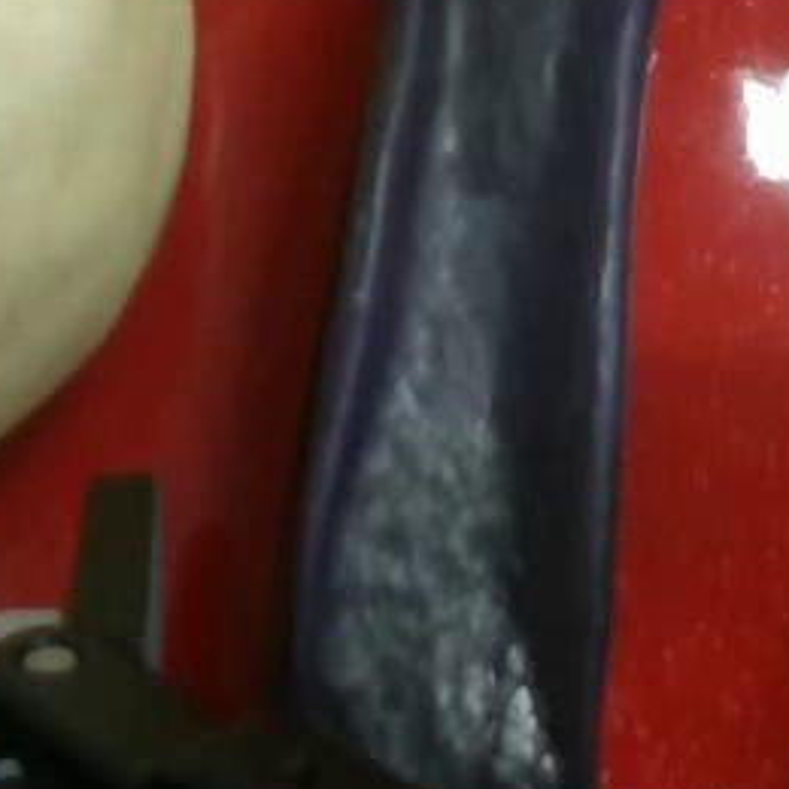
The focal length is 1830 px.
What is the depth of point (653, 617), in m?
0.223
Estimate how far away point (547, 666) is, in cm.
18.6
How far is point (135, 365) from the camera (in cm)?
23.4
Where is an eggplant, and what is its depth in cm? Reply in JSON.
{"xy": [493, 350], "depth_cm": 19.3}
